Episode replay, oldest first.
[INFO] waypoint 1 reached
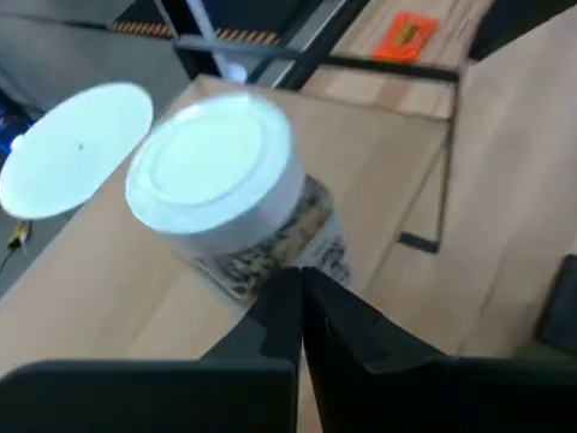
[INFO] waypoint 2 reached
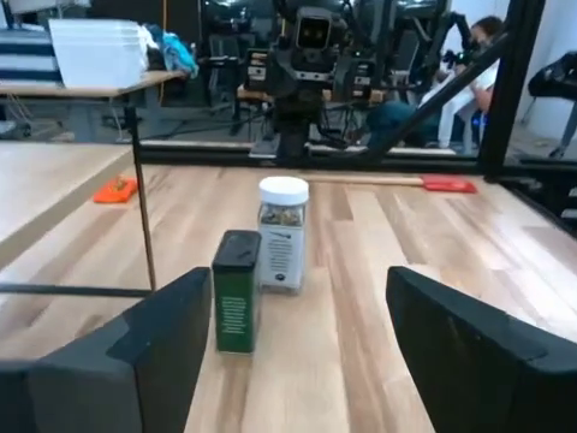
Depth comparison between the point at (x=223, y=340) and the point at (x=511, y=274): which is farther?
the point at (x=511, y=274)
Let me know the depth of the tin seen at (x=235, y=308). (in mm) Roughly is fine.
293mm
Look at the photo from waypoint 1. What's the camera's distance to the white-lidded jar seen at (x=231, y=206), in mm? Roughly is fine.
85mm
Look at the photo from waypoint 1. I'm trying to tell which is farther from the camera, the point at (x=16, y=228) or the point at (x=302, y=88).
the point at (x=16, y=228)
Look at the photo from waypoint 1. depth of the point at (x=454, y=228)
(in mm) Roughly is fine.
343mm
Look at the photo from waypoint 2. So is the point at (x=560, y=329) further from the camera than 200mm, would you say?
yes
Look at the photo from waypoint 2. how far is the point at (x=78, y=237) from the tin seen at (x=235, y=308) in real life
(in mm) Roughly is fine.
311mm
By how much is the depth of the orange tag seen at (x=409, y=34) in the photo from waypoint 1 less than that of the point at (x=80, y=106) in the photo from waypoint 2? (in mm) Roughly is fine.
1962mm
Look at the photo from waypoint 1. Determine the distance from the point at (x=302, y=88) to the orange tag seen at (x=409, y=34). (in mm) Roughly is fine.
145mm
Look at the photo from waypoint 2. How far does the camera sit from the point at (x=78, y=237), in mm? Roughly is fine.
494mm
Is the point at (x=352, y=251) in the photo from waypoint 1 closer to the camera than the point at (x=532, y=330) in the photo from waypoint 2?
no
